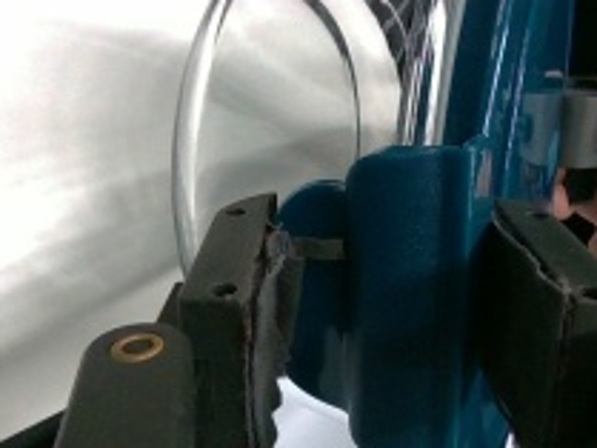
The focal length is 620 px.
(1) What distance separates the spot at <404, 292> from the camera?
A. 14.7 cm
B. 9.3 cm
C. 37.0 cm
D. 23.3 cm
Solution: B.
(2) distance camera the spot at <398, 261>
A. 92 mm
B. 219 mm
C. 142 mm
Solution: A.
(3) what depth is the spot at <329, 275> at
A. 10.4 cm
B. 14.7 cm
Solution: A.
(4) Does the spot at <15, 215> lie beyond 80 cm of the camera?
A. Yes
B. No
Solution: B.
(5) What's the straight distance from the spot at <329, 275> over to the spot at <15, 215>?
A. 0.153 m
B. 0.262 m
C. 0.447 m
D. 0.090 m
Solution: B.
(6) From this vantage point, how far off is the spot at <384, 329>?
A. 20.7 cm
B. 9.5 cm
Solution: B.
